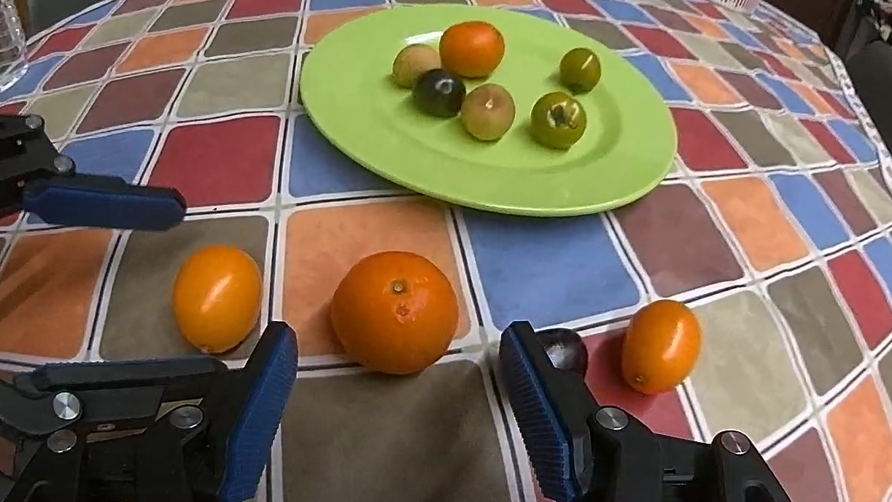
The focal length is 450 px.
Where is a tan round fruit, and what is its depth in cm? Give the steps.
Position in the image: (413, 60)
Edge pixels: (393, 79), (434, 48)
Size in the image = √((434 - 393)² + (79 - 48)²) = 51 px
True size ≈ 3.0 cm
Distance from the camera = focal length × true size / size in the image = 450 × 3.0 / 51 = 26.5 cm
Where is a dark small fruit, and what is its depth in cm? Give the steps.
Position in the image: (437, 93)
Edge pixels: (430, 114), (448, 70)
Size in the image = √((448 - 430)² + (114 - 70)²) = 48 px
True size ≈ 2.6 cm
Distance from the camera = focal length × true size / size in the image = 450 × 2.6 / 48 = 24.4 cm
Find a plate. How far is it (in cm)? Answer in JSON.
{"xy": [353, 99], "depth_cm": 23.7}
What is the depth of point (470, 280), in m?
0.174
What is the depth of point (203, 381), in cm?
11.2
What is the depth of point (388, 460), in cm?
12.5
